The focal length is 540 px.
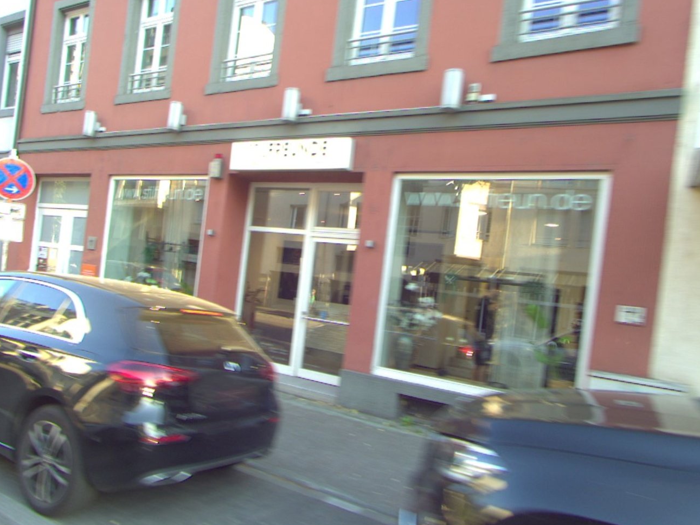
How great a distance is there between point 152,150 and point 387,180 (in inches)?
181

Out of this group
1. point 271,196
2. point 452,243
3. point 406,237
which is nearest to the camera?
point 406,237

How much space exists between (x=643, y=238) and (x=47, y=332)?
219 inches

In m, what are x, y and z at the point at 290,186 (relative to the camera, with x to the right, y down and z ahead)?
(-0.94, -1.14, 8.44)

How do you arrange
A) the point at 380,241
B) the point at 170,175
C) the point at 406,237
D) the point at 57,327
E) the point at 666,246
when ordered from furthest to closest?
the point at 170,175, the point at 406,237, the point at 380,241, the point at 666,246, the point at 57,327

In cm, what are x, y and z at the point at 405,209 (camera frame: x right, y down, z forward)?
(74, -69, 736)

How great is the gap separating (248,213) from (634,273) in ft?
18.4

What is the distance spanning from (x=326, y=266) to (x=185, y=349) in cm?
932

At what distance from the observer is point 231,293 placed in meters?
8.54

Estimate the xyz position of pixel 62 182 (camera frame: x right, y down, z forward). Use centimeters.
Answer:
(-596, -160, 1086)

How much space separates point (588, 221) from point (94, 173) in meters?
8.61

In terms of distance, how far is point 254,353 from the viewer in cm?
408

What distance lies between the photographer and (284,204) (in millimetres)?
10332

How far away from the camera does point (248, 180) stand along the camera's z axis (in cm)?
850

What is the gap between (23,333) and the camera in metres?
3.52

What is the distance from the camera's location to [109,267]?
9.85 meters

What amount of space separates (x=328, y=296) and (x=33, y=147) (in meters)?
7.02

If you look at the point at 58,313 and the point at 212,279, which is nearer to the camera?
the point at 58,313

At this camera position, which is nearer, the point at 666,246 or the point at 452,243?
the point at 666,246

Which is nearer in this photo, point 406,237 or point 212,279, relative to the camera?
point 406,237

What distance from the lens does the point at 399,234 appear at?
725 cm

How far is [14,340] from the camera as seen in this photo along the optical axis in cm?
352

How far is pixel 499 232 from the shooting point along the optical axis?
1051 cm
